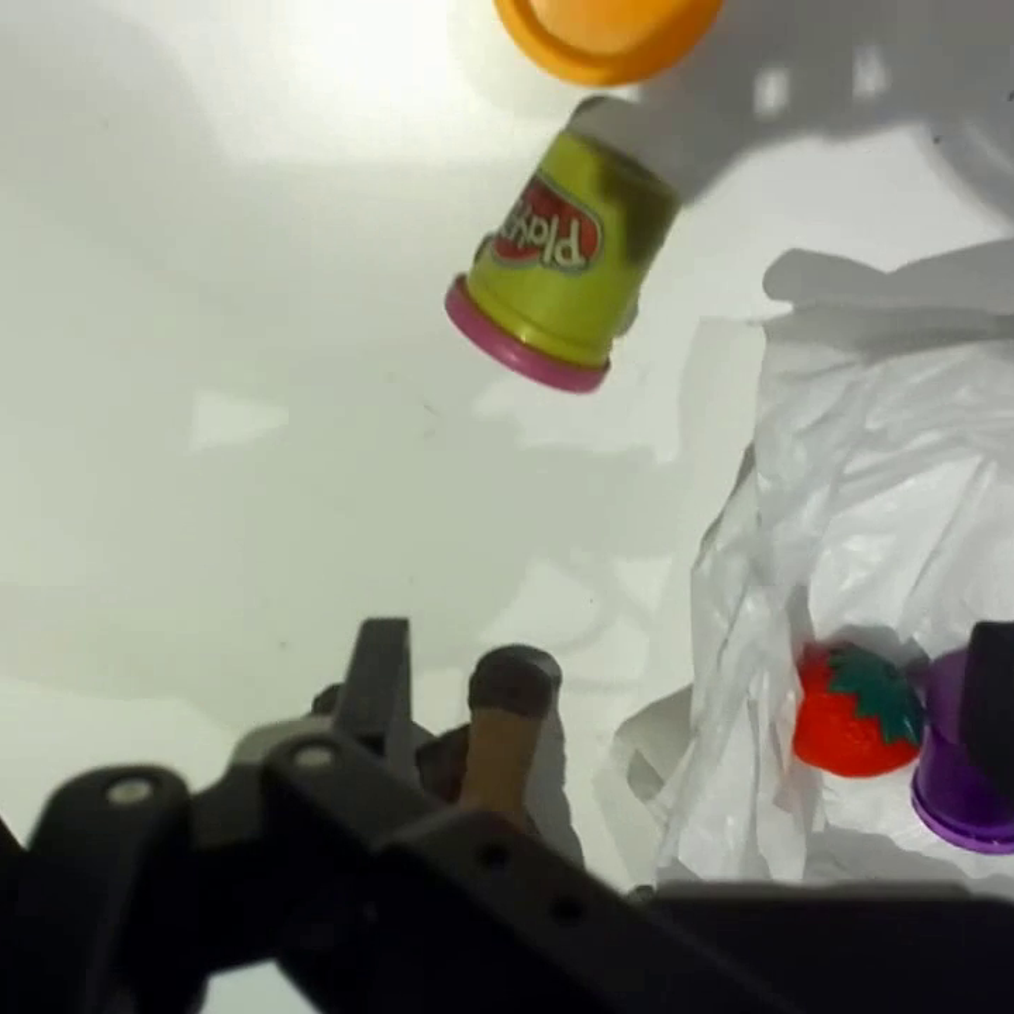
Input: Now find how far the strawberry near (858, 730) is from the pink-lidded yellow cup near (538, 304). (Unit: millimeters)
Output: approx 188 mm
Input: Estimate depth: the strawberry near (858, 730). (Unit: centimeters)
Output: The strawberry near (858, 730) sits about 35 cm away.
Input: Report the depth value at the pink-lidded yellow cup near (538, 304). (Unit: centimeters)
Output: Roughly 27 cm.
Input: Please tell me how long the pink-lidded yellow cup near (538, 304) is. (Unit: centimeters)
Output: I'd say 6 cm.
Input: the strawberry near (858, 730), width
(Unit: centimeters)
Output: 4 cm, roughly.
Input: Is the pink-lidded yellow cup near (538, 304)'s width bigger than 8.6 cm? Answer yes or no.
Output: no
